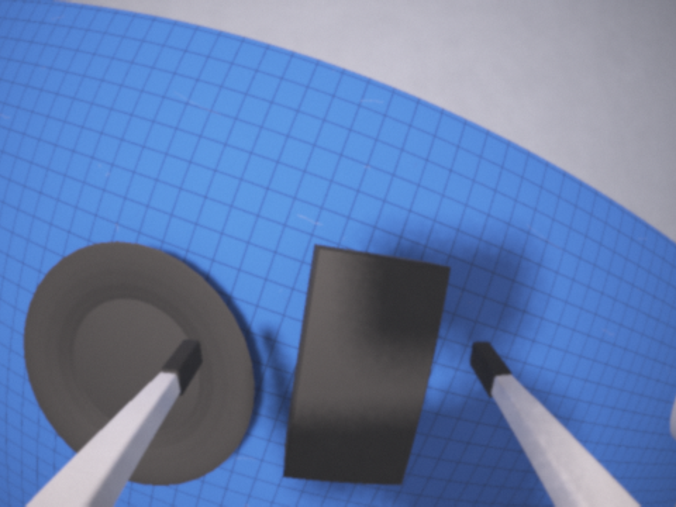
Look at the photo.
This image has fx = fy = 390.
<question>What's the distance to the spot at <537, 275> from the camera position?
1) 13.0 centimeters
2) 22.9 centimeters</question>
<answer>2</answer>
<question>Tell me which of the spot at <283, 440> and the spot at <441, 266> is more distant from the lens.
1) the spot at <283, 440>
2) the spot at <441, 266></question>
<answer>1</answer>
<question>The block at <362, 365> is how far from the spot at <389, 387>? Give it in centimeters.</question>
<answer>1.8 centimeters</answer>
